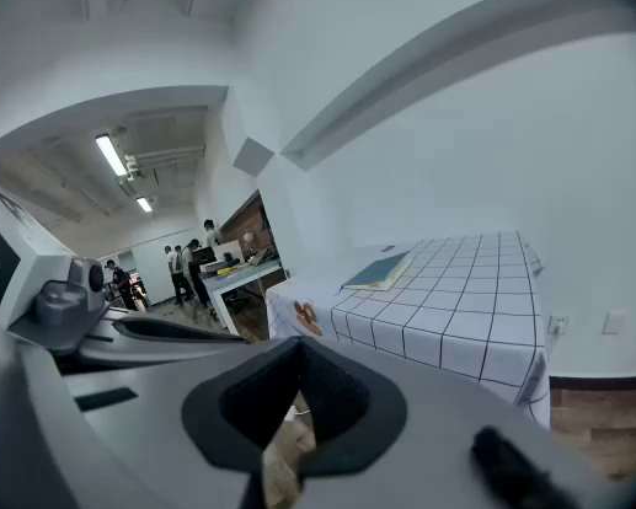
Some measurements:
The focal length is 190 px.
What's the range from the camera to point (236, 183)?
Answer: around 1.89m
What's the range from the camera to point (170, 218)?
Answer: around 4.59m
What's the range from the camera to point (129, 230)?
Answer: around 3.88m
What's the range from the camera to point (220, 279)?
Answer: around 1.45m
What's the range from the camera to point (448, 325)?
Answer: around 0.26m
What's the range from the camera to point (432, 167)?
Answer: around 0.65m
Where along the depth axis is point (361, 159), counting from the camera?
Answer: around 0.87m
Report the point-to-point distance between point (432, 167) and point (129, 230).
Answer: around 6.81m
